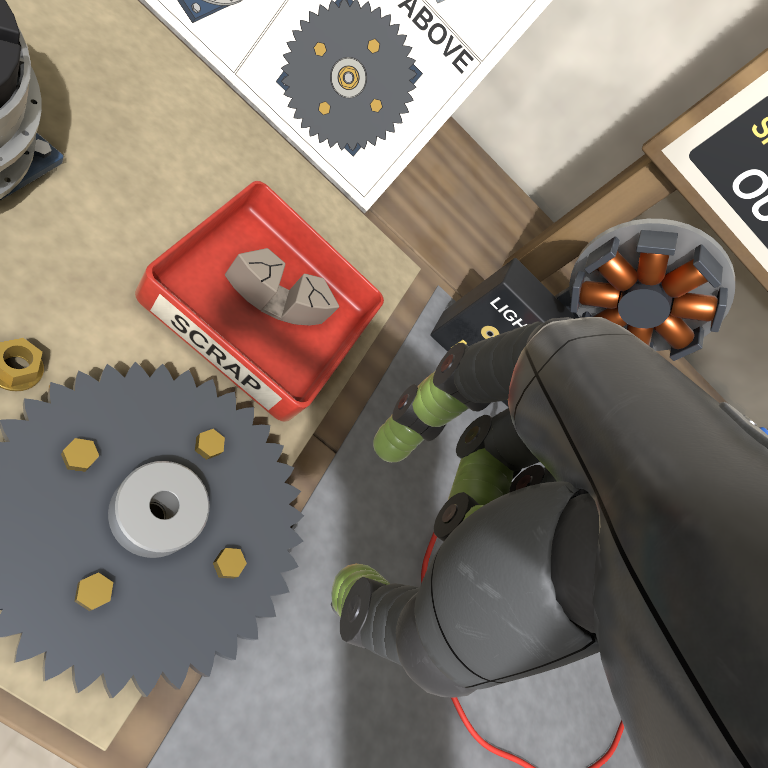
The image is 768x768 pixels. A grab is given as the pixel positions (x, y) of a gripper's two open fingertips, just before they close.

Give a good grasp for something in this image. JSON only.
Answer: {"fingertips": [[110, 459], [201, 563]]}

